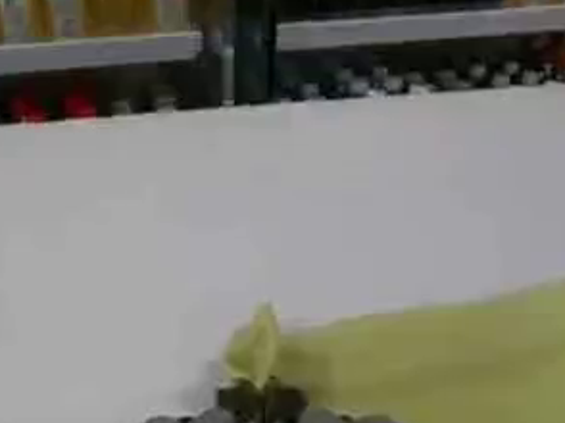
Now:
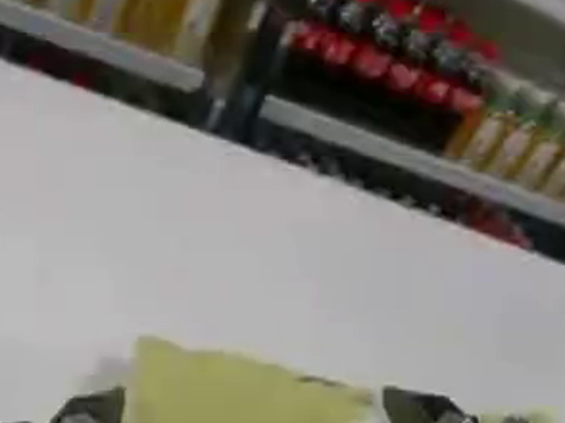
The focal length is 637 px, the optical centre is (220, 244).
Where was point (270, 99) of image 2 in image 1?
[281, 27]
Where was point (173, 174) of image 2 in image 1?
[192, 187]
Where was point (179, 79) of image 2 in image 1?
[176, 50]
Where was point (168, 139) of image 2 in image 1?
[172, 140]
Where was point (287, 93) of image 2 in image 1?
[298, 12]
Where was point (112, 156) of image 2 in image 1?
[104, 201]
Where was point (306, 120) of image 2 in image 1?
[331, 33]
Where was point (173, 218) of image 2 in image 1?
[210, 258]
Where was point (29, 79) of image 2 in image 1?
out of view
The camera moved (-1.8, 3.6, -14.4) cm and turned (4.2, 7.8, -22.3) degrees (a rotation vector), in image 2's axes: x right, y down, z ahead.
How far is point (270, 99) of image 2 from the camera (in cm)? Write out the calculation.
Match in image 1: (281, 27)
Lens distortion: small
Corrected for the turn = (281, 27) rotated by (-4.2, -7.8, 22.3) degrees = (262, 101)
Parallax in x = 262 - 270 = -8 px, too small to triangulate
Depth ≈ 112.6 cm
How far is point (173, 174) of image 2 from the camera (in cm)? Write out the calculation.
Match in image 1: (192, 187)
Lens distortion: small
Corrected for the turn = (192, 187) rotated by (-4.2, -7.8, 22.3) degrees = (122, 209)
Parallax in x = 122 - 173 = -51 px
Pixels from centre = 122 - 220 = -98 px
Depth = (focal length * move right - pixels from centre * move ahead) / parallax = (637 * (-1.8) - (-98) * (-14.4)) / (-51) = (-1146.6 - 1411.2) / (-51) = -2557.8 / (-51) = 50.2 cm
